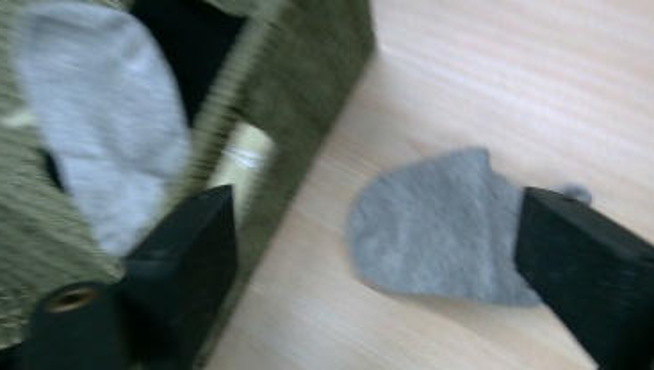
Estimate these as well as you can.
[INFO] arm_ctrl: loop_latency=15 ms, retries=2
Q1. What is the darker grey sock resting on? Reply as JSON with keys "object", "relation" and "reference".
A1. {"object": "darker grey sock", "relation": "on", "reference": "light wooden surface"}

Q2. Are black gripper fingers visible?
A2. Yes, at the bottom edges.

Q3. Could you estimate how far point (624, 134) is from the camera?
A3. About 206 mm from the camera.

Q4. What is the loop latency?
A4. 15 ms

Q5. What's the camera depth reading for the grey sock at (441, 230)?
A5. Roughly 215 mm.

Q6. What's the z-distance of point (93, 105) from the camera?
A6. 216 mm or so.

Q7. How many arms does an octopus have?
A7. An octopus has eight arms.

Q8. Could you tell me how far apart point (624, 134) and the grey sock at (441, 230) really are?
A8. Looks like 114 mm.

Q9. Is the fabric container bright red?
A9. No, it's olive green.

